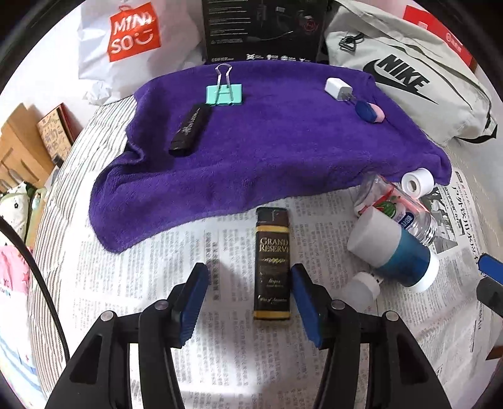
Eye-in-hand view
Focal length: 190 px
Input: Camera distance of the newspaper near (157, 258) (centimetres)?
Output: It's about 12.6 cm away.
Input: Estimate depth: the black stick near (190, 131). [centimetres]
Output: The camera is 16.3 cm from the black stick near (190, 131).
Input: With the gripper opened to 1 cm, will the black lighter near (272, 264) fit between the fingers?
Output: no
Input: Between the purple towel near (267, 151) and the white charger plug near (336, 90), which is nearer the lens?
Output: I'd say the purple towel.
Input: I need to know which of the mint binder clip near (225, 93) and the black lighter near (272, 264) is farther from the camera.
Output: Probably the mint binder clip.
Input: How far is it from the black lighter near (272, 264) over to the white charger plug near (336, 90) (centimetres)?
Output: That's roughly 24.4 cm.
